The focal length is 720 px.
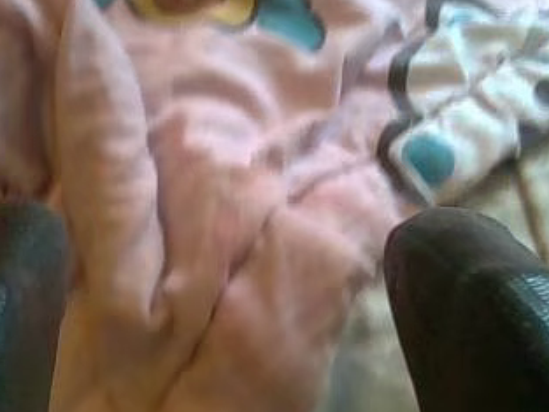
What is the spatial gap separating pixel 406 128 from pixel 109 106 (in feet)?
0.543

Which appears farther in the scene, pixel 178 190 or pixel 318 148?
pixel 318 148

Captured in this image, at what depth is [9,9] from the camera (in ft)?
0.832

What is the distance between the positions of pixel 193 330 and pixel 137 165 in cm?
6.7

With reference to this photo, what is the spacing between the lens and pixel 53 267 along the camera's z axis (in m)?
0.092

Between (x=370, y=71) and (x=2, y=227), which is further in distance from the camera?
(x=370, y=71)

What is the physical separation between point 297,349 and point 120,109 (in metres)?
0.111

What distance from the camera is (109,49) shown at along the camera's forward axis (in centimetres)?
27.6

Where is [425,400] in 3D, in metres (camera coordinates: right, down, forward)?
(0.019, 0.026, 0.097)

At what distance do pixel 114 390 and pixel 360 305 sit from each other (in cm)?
11.5

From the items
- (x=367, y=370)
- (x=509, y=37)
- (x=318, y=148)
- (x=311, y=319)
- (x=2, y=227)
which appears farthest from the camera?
(x=509, y=37)

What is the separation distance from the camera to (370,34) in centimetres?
40.0

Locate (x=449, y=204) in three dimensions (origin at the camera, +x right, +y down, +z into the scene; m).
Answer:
(0.082, -0.001, 0.355)

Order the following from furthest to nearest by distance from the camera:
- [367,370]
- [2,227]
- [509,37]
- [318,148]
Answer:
[509,37]
[318,148]
[367,370]
[2,227]

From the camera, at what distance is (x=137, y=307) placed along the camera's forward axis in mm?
251

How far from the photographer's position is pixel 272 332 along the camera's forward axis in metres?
0.245

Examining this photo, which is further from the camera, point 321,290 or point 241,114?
point 241,114

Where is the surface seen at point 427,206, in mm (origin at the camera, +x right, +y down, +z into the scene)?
(70, 0, 349)

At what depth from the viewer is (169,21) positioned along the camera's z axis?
358 millimetres

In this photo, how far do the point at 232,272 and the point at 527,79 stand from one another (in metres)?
0.228

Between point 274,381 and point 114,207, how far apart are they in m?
0.085

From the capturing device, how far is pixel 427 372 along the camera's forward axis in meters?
0.095

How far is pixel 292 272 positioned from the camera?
252 mm
